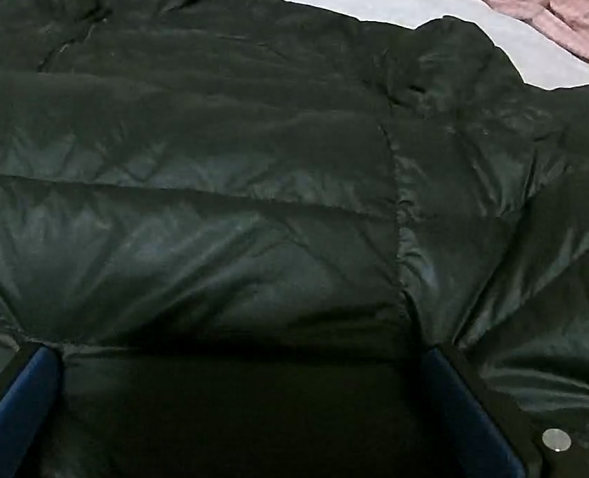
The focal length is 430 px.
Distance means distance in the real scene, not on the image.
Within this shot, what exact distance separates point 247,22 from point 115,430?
0.305 m

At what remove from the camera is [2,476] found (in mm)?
65

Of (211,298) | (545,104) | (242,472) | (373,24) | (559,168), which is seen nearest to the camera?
(242,472)

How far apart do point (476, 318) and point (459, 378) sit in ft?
0.099

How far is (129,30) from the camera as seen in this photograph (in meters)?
0.279

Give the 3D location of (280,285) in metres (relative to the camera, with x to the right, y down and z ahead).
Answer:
(-0.004, 0.012, 0.117)

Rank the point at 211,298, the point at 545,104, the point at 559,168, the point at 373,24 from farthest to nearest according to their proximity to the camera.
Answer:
the point at 373,24
the point at 545,104
the point at 559,168
the point at 211,298

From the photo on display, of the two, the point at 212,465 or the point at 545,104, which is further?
the point at 545,104

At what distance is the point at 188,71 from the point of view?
23.8cm

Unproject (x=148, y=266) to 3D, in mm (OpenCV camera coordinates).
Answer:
(-40, 8, 114)

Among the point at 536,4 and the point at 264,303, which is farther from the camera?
the point at 536,4

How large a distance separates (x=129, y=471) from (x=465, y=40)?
1.008 ft

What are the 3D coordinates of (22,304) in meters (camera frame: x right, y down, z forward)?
(-0.080, 0.020, 0.110)

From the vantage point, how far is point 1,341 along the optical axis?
10.6cm

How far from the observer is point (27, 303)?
4.32 inches

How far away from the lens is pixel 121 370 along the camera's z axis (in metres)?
0.108

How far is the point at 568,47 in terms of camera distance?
0.496 meters

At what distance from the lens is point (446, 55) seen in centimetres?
25.5

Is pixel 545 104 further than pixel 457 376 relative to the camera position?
Yes

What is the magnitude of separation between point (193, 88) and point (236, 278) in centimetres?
14.3

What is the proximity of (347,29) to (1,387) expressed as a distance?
32.3cm

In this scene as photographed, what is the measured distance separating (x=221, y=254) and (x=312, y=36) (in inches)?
9.61

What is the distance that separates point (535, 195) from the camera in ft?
0.468
